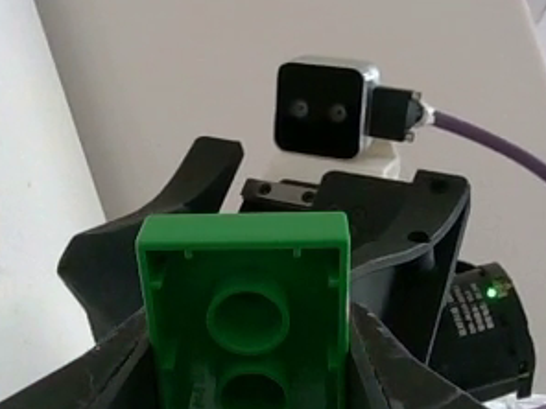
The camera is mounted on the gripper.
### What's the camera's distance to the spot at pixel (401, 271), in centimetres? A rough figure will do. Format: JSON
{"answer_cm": 26}

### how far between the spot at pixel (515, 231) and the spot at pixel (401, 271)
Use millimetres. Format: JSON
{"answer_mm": 629}

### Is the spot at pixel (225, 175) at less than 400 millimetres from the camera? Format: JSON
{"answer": true}

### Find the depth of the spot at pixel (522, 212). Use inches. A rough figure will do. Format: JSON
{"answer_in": 33}

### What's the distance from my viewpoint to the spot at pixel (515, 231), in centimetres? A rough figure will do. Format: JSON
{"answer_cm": 84}

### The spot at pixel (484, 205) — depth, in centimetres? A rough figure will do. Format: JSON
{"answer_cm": 84}

